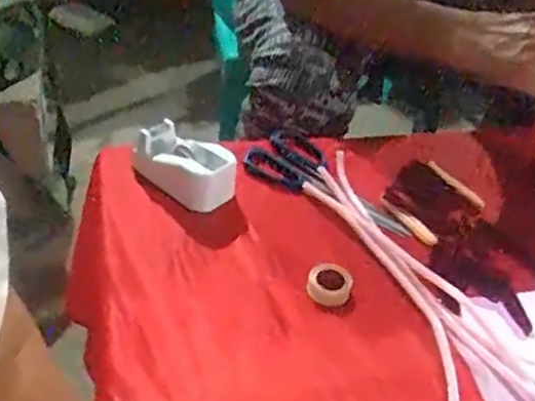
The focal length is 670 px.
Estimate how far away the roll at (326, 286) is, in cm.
55.8
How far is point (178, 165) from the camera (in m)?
0.604
